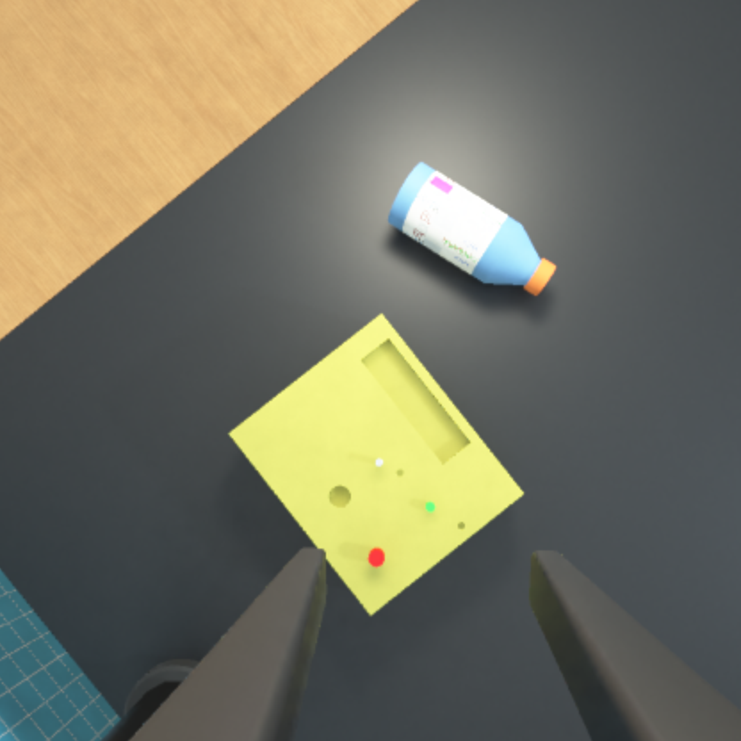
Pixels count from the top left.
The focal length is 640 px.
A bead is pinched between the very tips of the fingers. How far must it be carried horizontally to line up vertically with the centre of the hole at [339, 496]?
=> Approximately 56 mm
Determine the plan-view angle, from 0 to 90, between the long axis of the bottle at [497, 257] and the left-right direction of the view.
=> Approximately 32 degrees
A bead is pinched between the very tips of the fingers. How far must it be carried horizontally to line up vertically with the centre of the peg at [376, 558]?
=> Approximately 66 mm
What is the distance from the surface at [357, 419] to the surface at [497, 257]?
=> Approximately 178 mm
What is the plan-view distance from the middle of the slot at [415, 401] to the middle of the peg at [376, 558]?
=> Approximately 127 mm
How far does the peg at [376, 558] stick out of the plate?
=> Approximately 12 mm
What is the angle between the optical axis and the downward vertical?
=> Approximately 6 degrees
